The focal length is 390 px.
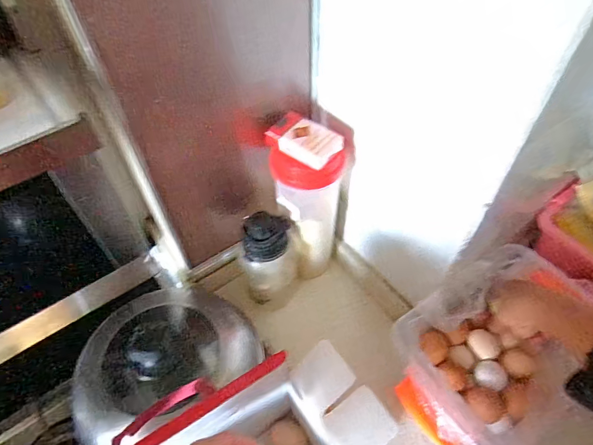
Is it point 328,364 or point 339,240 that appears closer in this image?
point 328,364

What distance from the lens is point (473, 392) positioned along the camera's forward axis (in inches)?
20.47

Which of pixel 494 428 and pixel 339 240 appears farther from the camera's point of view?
pixel 339 240

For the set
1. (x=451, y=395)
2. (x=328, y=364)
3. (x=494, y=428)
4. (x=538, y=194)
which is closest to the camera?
(x=328, y=364)

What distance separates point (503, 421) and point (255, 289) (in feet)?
1.256

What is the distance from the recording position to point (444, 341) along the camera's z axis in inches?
21.47

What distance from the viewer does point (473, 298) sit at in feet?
1.714

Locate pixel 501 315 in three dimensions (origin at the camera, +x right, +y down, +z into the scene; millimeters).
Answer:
(294, 133, 547)

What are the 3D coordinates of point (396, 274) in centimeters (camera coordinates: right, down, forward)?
(15.7, 8.0, 59.9)

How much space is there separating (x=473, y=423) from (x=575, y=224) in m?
0.382

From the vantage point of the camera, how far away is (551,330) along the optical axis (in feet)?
1.703

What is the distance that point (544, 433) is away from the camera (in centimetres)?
50.2

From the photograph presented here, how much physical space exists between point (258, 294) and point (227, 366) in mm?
121

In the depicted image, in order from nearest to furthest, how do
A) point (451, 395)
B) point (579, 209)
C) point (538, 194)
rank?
1. point (451, 395)
2. point (579, 209)
3. point (538, 194)

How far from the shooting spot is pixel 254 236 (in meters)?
0.565

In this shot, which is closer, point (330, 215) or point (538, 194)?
point (330, 215)

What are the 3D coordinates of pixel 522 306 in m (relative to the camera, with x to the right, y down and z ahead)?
(0.318, 0.118, 0.539)

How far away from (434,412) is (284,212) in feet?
1.057

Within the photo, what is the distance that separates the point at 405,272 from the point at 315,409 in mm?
261

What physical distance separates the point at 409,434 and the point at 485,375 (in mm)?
134

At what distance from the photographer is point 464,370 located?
53.5 centimetres

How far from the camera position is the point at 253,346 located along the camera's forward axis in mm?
572

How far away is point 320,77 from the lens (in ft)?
1.674
